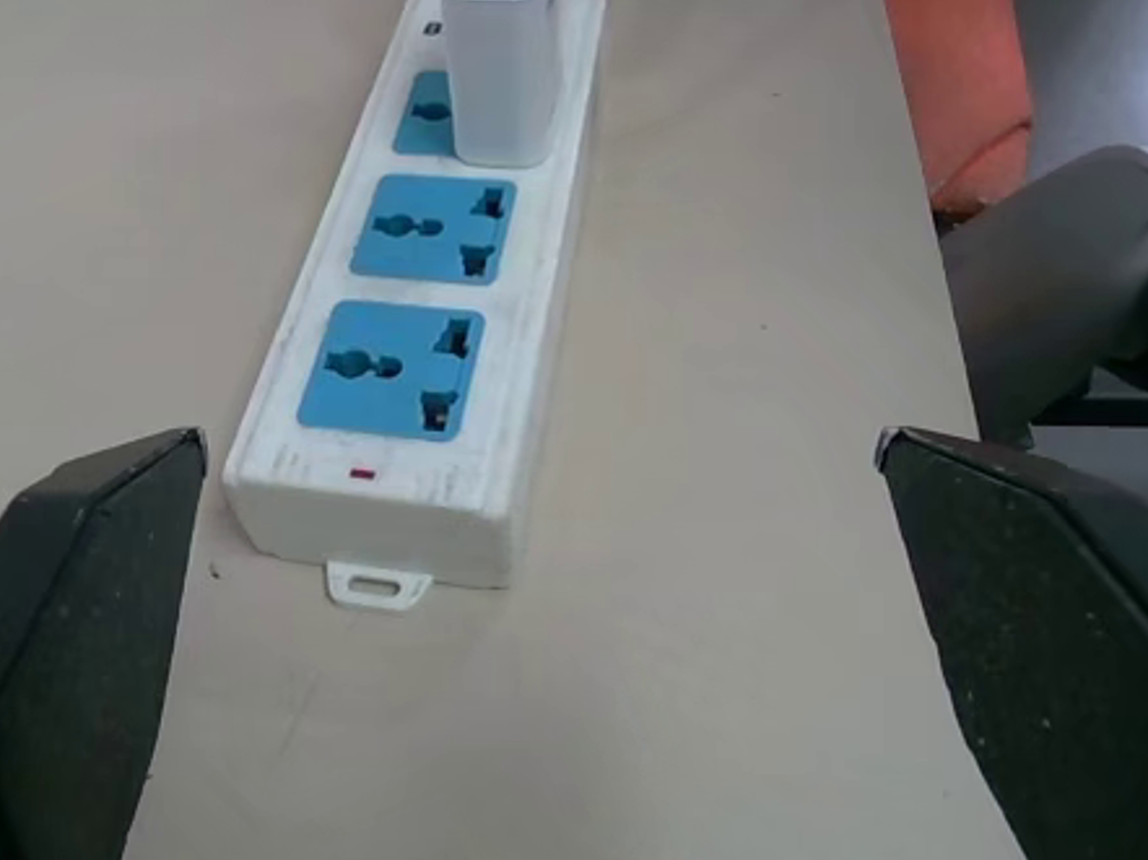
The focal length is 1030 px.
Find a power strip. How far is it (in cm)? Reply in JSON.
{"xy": [383, 455], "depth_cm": 20.3}
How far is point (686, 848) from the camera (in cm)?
18.4
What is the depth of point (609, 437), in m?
0.24
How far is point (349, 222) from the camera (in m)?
0.24
